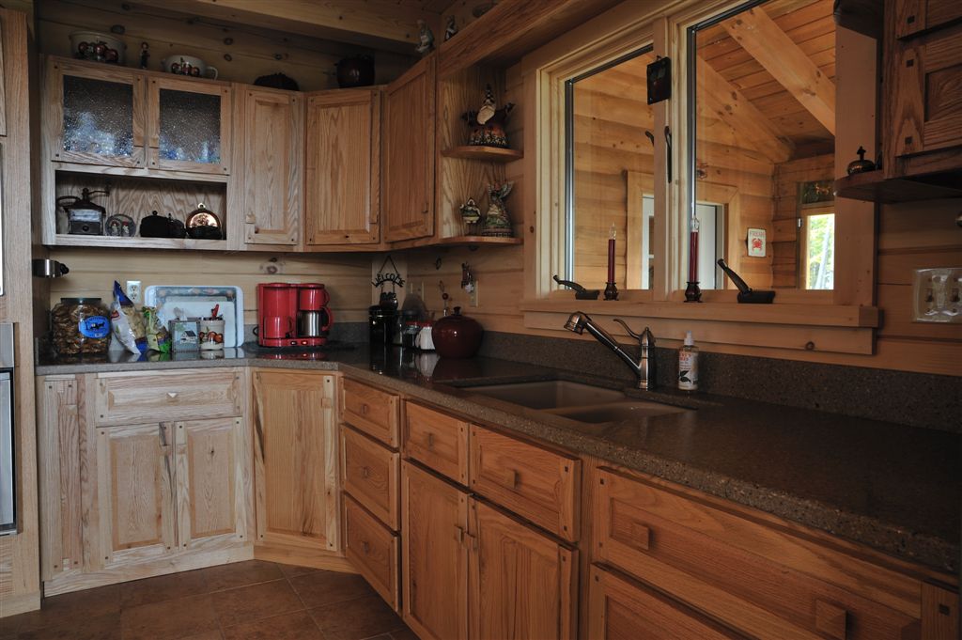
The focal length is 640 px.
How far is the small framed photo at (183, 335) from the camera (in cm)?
304.5
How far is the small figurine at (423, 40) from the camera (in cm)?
295.9
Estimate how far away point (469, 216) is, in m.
2.570
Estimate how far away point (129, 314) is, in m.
2.951
